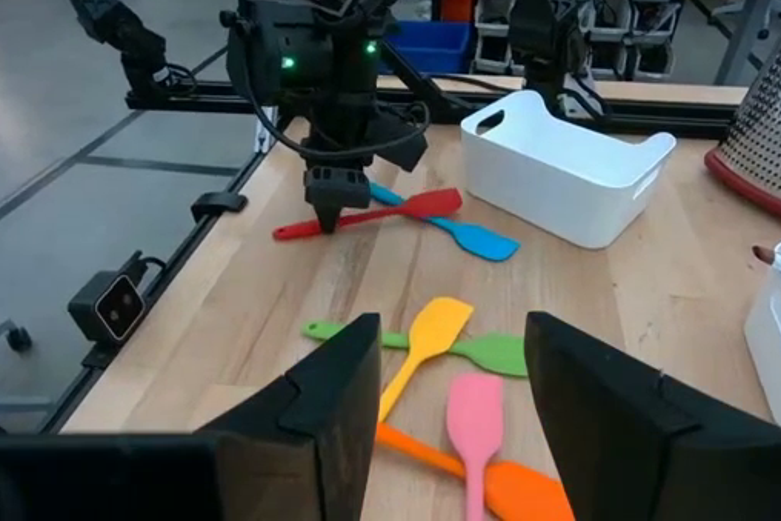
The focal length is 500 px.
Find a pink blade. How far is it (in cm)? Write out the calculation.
Position in the image: (474, 412)
Endpoints: (455, 447), (498, 447)
Span in the image = 498 - 455 = 43 px
Physical span: about 2.9 cm
Depth = focal length * physical span / span in the image = 500 * 2.9 / 43 = 33.7 cm
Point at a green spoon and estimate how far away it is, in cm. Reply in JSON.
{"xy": [495, 351], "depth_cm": 41.0}
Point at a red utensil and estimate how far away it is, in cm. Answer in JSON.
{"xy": [437, 203], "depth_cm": 55.0}
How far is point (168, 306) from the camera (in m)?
0.463
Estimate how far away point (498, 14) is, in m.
2.182
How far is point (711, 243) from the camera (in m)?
0.510
